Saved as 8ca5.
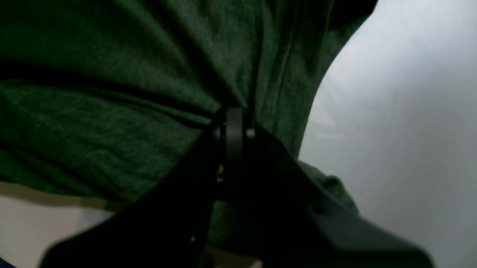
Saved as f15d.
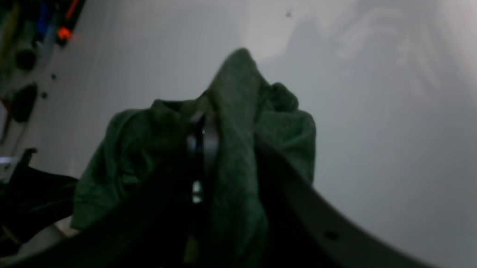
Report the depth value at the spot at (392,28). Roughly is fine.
7 inches.

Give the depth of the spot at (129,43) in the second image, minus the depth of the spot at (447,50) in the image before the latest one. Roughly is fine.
11 inches.

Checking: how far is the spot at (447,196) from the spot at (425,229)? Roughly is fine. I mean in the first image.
1 inch.

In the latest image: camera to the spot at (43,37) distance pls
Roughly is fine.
26 inches.

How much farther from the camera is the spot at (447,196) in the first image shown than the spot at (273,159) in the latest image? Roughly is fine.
1 inch.

